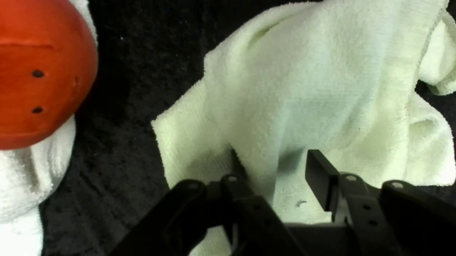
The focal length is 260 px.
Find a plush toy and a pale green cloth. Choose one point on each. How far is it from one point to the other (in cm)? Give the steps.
Plush toy: pixel (43, 71), depth ~ 10.8 cm
Pale green cloth: pixel (320, 89), depth ~ 14.9 cm
Gap in the image plane ~ 12.9 cm
Depth gap = 14.9 - 10.8 = 4.1 cm
Distance = sqrt(gap in the image plane**2 + depth gap**2) = sqrt(12.9**2 + 4.1**2) = 13.5 cm
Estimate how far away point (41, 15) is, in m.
0.109
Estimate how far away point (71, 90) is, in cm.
12.3
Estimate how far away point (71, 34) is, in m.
0.120
